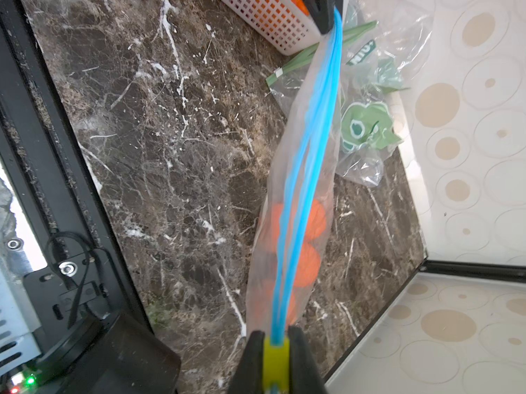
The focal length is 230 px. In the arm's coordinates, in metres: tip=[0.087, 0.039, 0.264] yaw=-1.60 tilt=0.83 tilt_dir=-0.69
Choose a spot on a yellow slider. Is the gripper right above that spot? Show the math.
Yellow slider: at (275, 362)
Spot straight below the gripper: (167, 275)
Error right in the image ≈ -0.010 m (measured in the arm's xy plane; from this camera angle, the point appears right of the landing spot)
Error up in the image ≈ 0.000 m
Image right, in the arm's axes = (cos(yaw), sin(yaw)) = (cos(-1.60), sin(-1.60)) = (-0.029, -1.000)
Image up, in the arm's axes = (-sin(yaw), cos(yaw)) = (1.000, -0.029)
Move = error right × image right + error up × image up = -0.010 × (-0.029, -1.000) + 0.000 × (1.000, -0.029) = (0.000, 0.010) m
Target = tip + move = (0.087, 0.039) + (0.000, 0.010) = (0.087, 0.049) m
Distance to move = √(0.000² + 0.010²) = 0.010 m
Lined up (within 0.02 m)? 0.010 < 0.02, so yes
